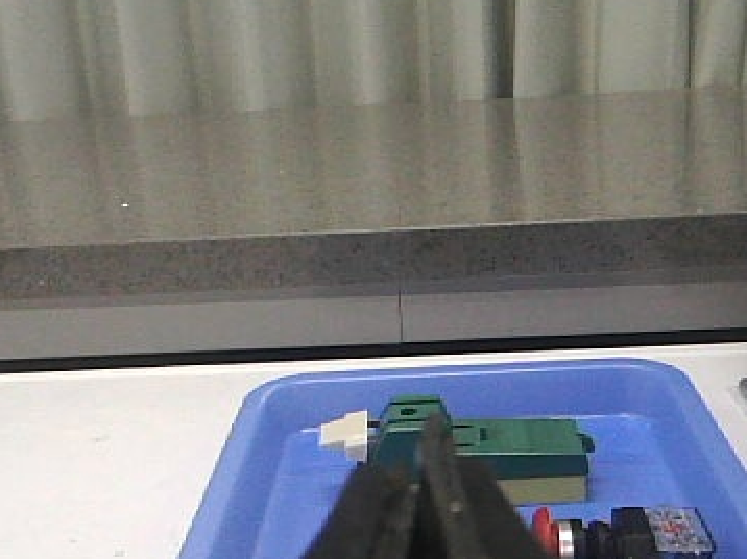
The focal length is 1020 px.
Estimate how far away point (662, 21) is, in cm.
118.6
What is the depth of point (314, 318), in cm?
73.7
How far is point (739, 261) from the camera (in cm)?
70.8
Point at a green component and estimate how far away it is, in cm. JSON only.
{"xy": [535, 455], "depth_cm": 51.9}
